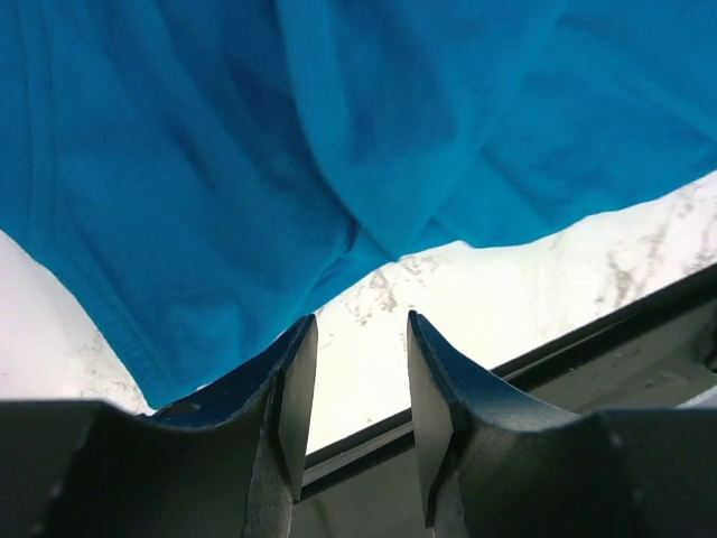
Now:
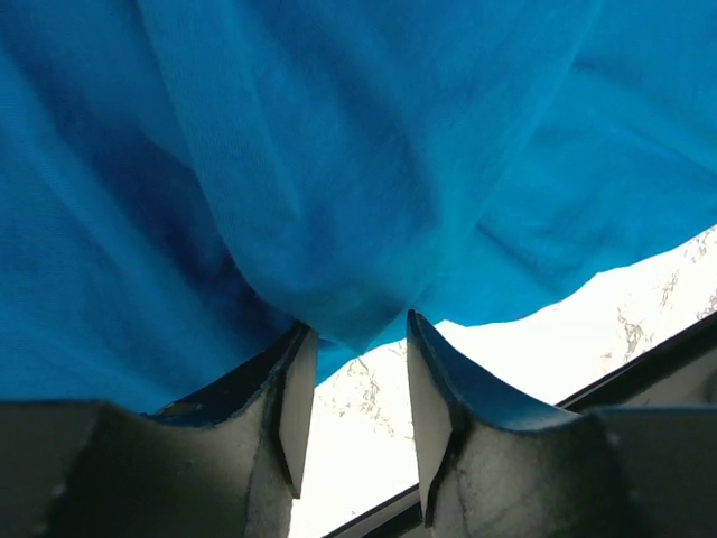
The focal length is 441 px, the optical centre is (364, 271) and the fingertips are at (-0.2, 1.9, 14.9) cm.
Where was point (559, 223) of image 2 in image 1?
[553, 161]
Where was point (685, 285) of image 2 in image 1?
[672, 239]
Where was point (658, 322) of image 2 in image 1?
[647, 272]
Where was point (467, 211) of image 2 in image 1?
[472, 131]
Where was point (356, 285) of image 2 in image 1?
[389, 181]
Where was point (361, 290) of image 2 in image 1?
[392, 187]
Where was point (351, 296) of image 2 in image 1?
[385, 189]
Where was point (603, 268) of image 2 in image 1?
[593, 210]
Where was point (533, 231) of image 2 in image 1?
[530, 165]
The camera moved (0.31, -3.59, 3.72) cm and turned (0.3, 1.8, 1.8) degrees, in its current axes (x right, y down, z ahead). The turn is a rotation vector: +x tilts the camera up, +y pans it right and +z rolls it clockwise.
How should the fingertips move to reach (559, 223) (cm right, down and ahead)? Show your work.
Same point in image 1: (553, 161)
Lens distortion: small
Corrected for the turn = (553, 161) rotated by (-0.3, -1.8, -1.8) degrees = (533, 159)
Shift in y = 159 - 223 = -64 px
Pixels from centre = 159 - 271 = -112 px
Depth = (focal length · move down - pixels from centre · move ahead) / shift = (441 · (-3.59) - (-112) · 3.72) / (-64) = (-1583.19 - (-416.64)) / (-64) = -1166.55 / (-64) = 18.2 cm
Right of the camera = (x - centre x) · depth / focal length = (559 - 364) · 18.2 / 441 = 8.0 cm
Down from the camera = (y - centre y) · depth / focal length = (223 - 271) · 18.2 / 441 = -2.0 cm
Offset = (right, down, depth) - fingertips = (8.0, -2.0, 18.2) - (-0.2, 1.9, 14.9) = (8.2, -3.9, 3.3) cm
Between the fingers? no
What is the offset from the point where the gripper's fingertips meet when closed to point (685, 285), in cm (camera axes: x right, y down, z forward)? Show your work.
Same point in image 1: (672, 239)
Lens distortion: small
Corrected for the turn = (672, 239) rotated by (-0.3, -1.8, -1.8) degrees = (651, 233)
Shift in y = 233 - 285 = -52 px
Pixels from centre = 233 - 271 = -38 px
Depth = (focal length · move down - pixels from centre · move ahead) / shift = (441 · (-3.59) - (-38) · 3.72) / (-52) = (-1583.19 - (-141.36)) / (-52) = -1441.83 / (-52) = 27.7 cm
Right of the camera ≈ 20.4 cm
Down from the camera ≈ 0.9 cm
Offset = (right, down, depth) - fingertips = (20.4, 0.9, 27.7) - (-0.2, 1.9, 14.9) = (20.6, -1.0, 12.8) cm
Between the fingers? no
